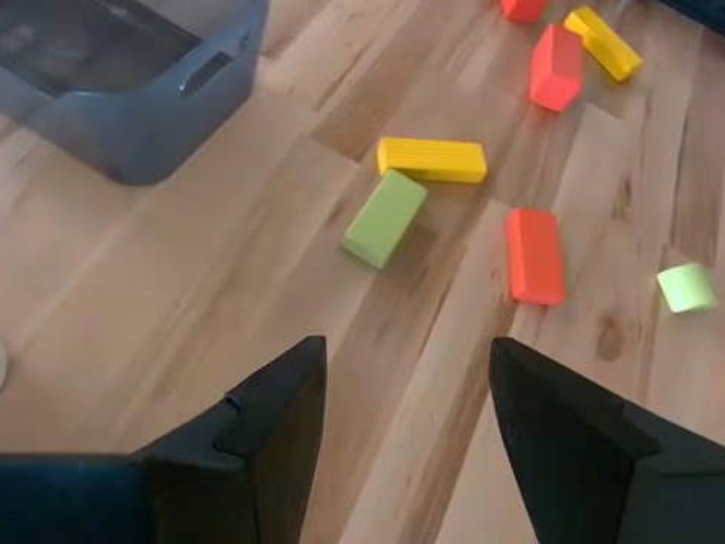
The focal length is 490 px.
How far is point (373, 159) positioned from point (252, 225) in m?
0.095

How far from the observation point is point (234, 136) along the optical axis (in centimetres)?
31.1

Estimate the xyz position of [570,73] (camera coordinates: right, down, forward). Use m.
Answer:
(0.157, -0.150, 0.365)

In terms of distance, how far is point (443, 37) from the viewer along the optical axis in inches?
15.53

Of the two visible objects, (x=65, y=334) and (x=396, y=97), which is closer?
(x=65, y=334)

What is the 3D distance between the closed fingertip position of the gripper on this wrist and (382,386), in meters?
0.160

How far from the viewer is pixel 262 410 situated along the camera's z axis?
70 mm

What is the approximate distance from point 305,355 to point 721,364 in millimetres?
341

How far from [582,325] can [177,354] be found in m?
0.241

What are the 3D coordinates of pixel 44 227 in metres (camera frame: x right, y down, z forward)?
(-0.169, -0.024, 0.261)

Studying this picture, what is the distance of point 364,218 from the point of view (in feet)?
0.958

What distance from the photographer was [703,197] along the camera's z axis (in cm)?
38.3

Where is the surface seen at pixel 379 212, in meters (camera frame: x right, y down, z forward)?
(0.011, -0.036, 0.296)

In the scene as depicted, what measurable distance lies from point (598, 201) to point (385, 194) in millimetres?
169

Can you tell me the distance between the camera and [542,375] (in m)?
0.085

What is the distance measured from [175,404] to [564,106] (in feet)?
1.139

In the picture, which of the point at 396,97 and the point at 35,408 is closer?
the point at 35,408

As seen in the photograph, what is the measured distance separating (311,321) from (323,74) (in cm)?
18.5

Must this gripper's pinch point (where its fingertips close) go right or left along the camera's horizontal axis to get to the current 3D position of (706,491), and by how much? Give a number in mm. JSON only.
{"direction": "right", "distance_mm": 23}

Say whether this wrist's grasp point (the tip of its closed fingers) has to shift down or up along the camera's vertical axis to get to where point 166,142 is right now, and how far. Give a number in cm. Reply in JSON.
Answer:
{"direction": "up", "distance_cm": 8.9}

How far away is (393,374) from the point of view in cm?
26.8

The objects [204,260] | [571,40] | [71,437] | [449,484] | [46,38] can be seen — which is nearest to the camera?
[71,437]

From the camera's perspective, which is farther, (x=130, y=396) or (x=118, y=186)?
(x=118, y=186)

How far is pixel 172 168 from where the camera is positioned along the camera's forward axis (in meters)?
0.287

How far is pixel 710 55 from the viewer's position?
1.544 feet

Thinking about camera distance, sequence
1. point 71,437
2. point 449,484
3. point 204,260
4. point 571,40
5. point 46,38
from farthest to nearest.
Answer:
point 571,40, point 46,38, point 204,260, point 449,484, point 71,437

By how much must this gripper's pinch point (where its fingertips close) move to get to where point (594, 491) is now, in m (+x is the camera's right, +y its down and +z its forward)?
(0.021, 0.011, -0.041)
